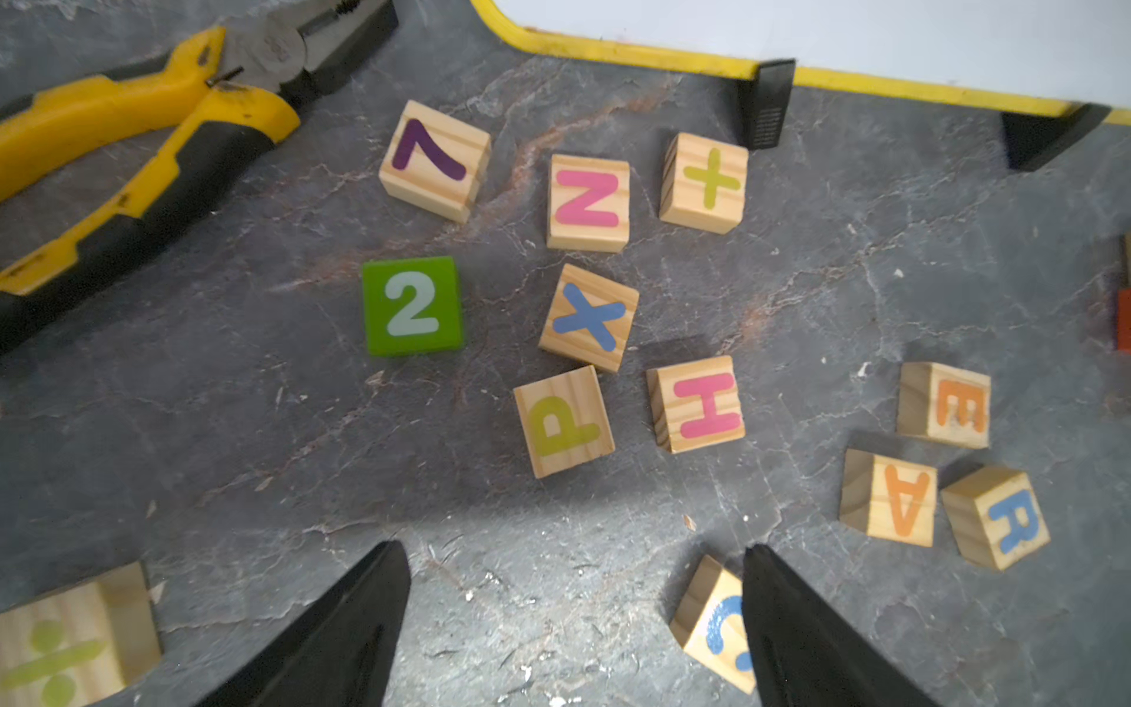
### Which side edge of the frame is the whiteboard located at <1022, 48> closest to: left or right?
Right

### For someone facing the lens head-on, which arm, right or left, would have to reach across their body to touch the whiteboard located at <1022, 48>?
Right

